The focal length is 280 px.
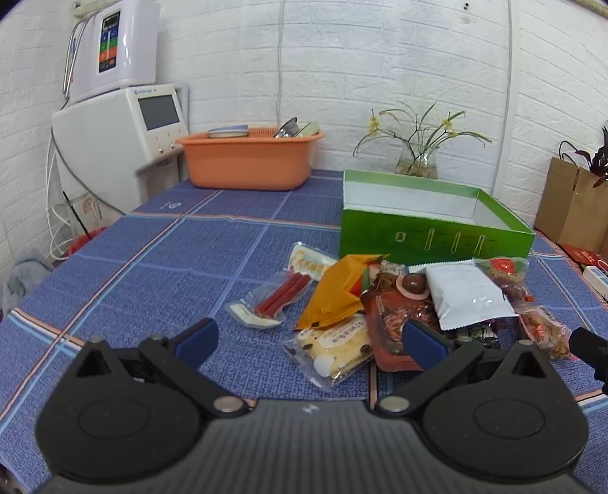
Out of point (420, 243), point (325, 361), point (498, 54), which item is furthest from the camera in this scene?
point (498, 54)

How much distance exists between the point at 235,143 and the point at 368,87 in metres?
0.407

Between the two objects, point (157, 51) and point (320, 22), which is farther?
point (157, 51)

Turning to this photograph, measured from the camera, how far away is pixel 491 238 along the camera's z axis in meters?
0.318

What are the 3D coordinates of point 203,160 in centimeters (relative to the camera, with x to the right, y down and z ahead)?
(-23.9, -19.9, 55.9)

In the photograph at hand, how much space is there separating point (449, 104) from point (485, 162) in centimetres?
20.6

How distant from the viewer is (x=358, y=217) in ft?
1.078

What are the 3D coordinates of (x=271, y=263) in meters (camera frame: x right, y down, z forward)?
(-0.052, 0.013, 0.349)

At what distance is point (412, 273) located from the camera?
266 millimetres

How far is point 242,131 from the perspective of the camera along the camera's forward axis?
1.990 ft

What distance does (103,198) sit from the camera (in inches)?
25.93

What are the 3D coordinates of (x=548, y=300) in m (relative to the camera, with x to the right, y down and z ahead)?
(0.330, 0.066, 0.291)

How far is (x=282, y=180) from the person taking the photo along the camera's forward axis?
0.574m

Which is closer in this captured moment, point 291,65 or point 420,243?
point 420,243

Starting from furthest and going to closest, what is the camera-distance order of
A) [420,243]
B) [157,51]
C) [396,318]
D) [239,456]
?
[157,51]
[420,243]
[396,318]
[239,456]

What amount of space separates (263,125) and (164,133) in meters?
0.287

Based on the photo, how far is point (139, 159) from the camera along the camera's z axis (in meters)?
0.593

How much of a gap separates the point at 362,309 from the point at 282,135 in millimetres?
435

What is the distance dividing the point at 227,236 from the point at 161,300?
159 mm

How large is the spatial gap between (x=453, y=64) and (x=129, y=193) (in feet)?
3.169

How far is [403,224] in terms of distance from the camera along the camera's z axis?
1.066ft

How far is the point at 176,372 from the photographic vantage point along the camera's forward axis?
6.8 cm

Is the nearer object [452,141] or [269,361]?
[269,361]
